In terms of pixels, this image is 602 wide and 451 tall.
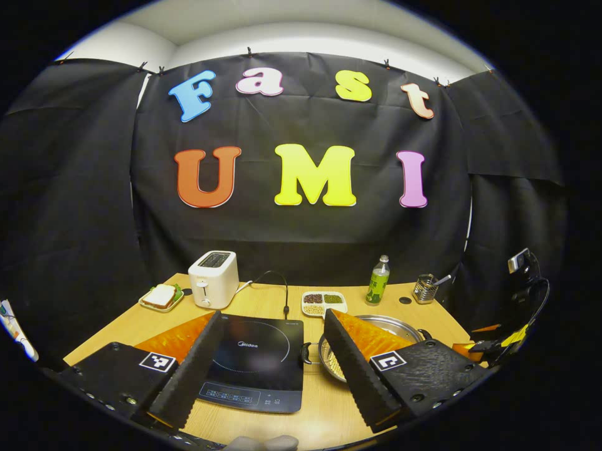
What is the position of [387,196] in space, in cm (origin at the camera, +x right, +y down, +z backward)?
(38.1, -14.1, -81.5)

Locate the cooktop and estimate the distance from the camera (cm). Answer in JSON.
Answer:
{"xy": [254, 357], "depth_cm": 33.2}

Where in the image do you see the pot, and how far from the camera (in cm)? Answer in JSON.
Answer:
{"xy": [401, 327], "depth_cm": 42.6}

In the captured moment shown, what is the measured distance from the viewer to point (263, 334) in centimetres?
41.6

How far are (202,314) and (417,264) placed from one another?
3.184 ft

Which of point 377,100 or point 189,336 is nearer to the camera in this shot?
point 189,336

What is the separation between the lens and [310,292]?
692 mm

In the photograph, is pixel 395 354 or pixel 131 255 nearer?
pixel 395 354

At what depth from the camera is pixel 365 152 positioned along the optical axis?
0.777 metres

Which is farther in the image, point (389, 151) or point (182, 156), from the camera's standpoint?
point (389, 151)

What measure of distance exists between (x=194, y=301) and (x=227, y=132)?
76.5cm

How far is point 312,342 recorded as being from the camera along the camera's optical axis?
442 mm

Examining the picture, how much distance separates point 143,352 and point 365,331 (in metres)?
0.130

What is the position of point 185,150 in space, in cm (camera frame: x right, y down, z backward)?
(-49.2, -38.1, -70.9)

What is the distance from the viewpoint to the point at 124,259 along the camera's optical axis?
64.1 centimetres

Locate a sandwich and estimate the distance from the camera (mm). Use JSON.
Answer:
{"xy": [161, 296], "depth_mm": 502}

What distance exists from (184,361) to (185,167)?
871 mm

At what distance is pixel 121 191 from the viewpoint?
0.626 meters

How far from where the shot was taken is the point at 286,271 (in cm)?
84.2

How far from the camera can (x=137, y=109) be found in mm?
615
